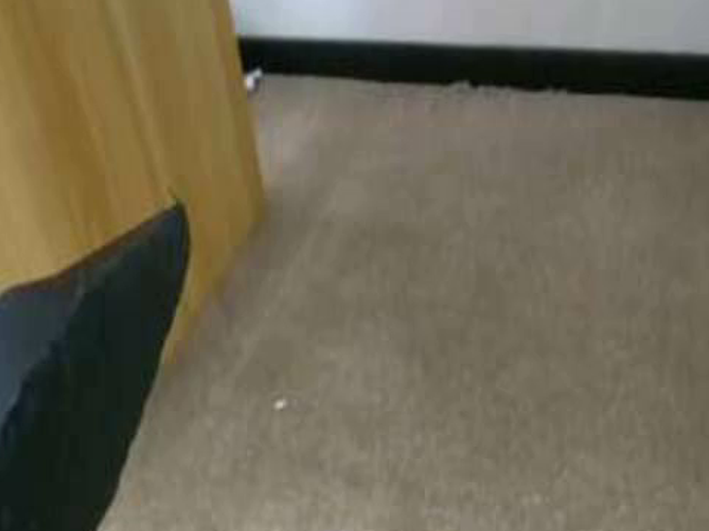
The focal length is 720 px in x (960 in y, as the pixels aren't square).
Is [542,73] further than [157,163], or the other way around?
[542,73]

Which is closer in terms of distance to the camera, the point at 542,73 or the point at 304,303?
the point at 304,303

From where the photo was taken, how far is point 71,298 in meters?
0.097

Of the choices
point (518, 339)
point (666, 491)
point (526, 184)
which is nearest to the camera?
point (666, 491)

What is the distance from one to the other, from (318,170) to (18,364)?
896 mm

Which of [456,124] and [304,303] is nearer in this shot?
[304,303]

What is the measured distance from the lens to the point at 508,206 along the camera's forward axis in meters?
0.850

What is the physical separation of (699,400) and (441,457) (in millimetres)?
235

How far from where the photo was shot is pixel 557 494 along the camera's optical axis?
0.588 m

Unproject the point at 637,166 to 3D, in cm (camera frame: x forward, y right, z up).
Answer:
(85.8, 35.1, 9.2)

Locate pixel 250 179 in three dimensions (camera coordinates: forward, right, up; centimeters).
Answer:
(91.5, -12.7, 8.1)

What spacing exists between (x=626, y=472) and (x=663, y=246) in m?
0.251

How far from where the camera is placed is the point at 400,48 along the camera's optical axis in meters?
1.078

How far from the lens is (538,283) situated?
75.6 centimetres

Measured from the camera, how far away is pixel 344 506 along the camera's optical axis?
0.624 metres

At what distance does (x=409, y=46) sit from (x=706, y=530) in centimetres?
69.5

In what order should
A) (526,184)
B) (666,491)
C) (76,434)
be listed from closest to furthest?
(76,434)
(666,491)
(526,184)

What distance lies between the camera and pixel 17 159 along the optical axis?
0.591m

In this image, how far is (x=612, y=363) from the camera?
667 mm

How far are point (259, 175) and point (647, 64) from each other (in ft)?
1.748

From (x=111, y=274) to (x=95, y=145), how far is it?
1.978 ft

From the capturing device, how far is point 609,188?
84.2 cm

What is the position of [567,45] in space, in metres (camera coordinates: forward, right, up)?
(0.981, 0.301, 0.234)
